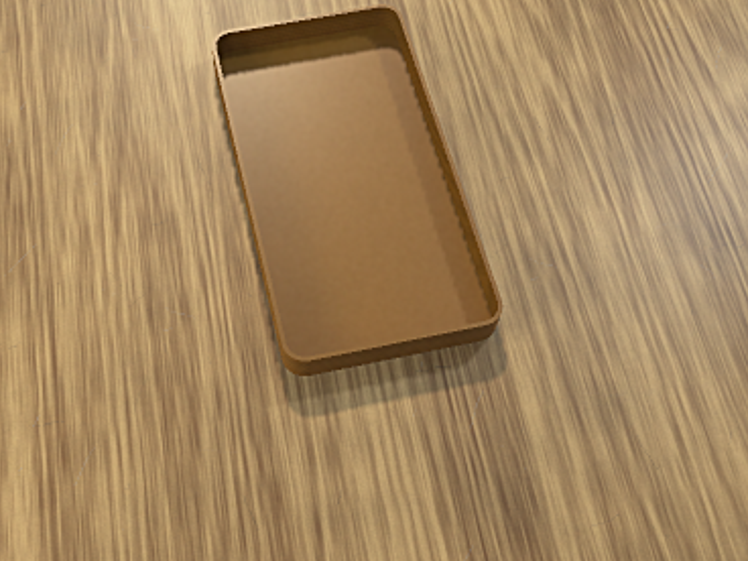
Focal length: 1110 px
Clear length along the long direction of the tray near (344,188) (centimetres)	18.0cm
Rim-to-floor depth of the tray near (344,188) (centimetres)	1.5cm
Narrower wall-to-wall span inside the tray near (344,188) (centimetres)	9.4cm
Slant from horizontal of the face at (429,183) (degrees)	0°
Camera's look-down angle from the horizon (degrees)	62°
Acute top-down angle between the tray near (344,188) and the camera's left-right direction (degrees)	76°
